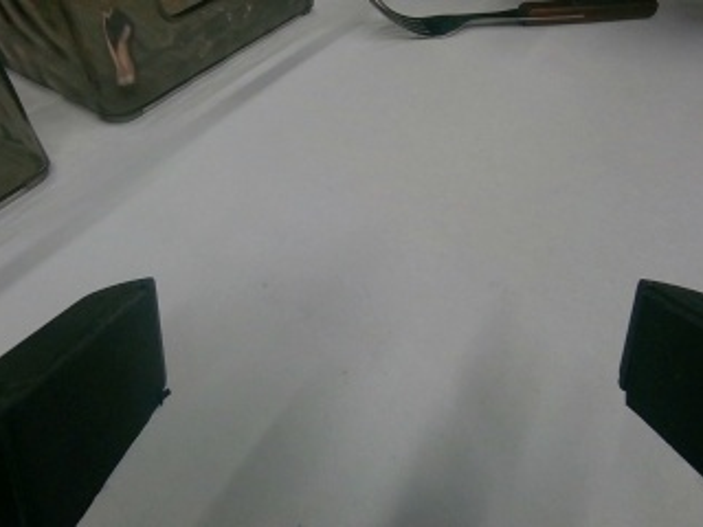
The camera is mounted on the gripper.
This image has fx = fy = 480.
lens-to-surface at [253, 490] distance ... 121 millimeters
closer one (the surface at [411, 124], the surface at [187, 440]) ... the surface at [187, 440]
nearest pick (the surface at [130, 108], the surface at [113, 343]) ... the surface at [113, 343]
